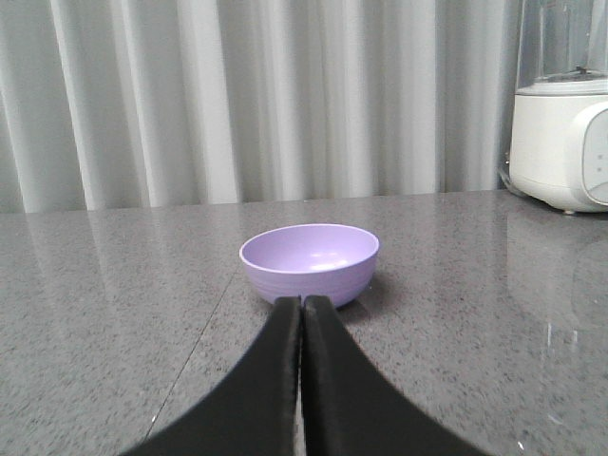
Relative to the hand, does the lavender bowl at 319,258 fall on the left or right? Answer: Right
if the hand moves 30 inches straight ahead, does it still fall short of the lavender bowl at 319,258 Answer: Nope
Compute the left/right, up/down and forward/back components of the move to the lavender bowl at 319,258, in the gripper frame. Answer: Right by 0.8 inches, down by 6.2 inches and forward by 13.8 inches
